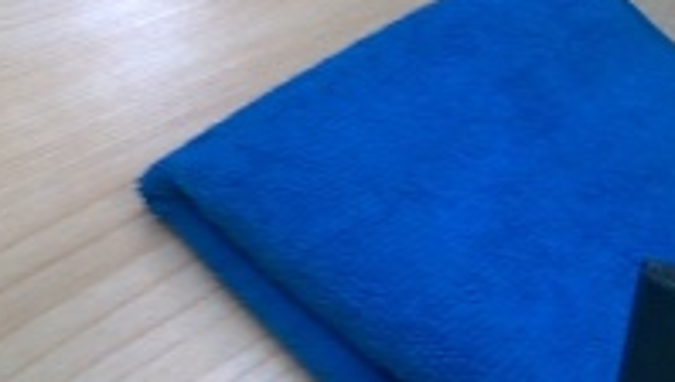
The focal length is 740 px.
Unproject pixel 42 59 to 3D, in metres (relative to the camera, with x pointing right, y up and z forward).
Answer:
(-0.088, 0.040, 0.213)

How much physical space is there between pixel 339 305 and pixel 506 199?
53 millimetres

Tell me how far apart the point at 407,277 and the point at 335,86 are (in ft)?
0.190

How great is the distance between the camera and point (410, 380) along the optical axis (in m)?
0.144

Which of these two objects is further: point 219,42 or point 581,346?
point 219,42

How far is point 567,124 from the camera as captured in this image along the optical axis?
0.205 metres

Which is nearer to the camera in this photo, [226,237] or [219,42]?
[226,237]

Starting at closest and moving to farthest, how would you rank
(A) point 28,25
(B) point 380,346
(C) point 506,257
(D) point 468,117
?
(B) point 380,346 → (C) point 506,257 → (D) point 468,117 → (A) point 28,25

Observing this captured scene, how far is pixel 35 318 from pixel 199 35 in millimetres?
110

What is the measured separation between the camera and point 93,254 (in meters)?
0.170

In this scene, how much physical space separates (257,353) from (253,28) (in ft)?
0.383

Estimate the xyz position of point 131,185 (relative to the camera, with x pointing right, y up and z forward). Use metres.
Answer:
(-0.053, 0.001, 0.186)

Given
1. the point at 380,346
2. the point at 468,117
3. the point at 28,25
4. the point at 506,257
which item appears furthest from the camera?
the point at 28,25

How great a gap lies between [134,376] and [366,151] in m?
0.074

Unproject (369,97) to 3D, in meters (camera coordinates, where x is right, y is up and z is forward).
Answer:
(0.007, 0.023, 0.191)

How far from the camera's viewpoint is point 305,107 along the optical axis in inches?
7.26

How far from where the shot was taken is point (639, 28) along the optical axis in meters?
0.232

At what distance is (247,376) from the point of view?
0.512 feet

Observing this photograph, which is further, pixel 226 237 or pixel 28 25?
pixel 28 25

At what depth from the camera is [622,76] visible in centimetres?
22.1

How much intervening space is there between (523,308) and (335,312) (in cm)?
3.9

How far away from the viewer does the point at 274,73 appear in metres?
0.225

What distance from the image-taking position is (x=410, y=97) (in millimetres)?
195
